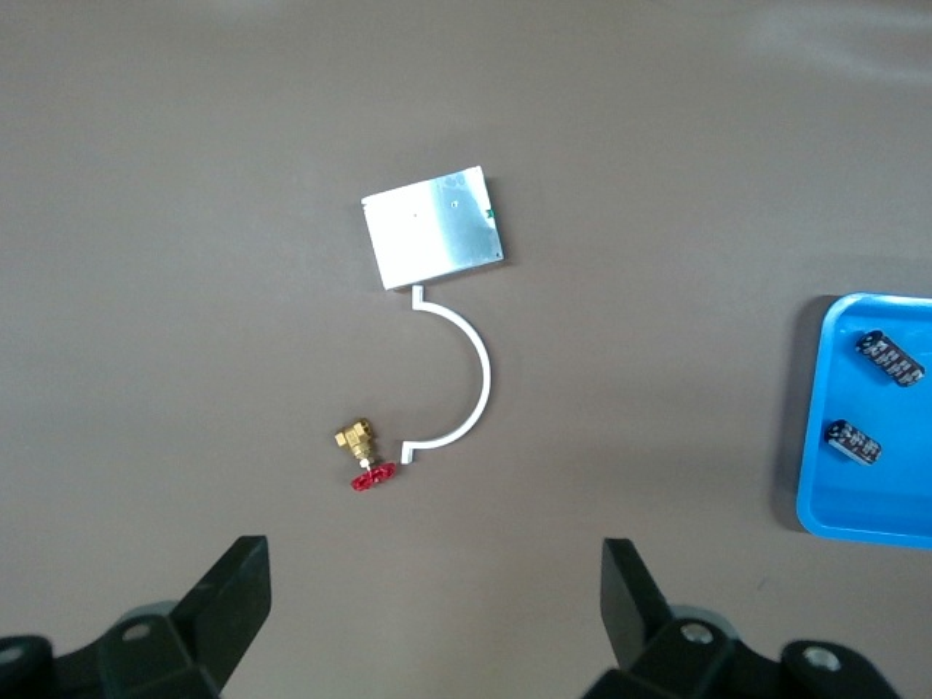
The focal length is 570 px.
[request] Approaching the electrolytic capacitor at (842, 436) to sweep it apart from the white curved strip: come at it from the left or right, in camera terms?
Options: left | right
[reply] left
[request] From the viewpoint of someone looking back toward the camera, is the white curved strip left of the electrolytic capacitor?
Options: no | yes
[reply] no
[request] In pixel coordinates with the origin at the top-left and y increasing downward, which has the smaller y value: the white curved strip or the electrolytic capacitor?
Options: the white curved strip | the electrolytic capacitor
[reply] the white curved strip
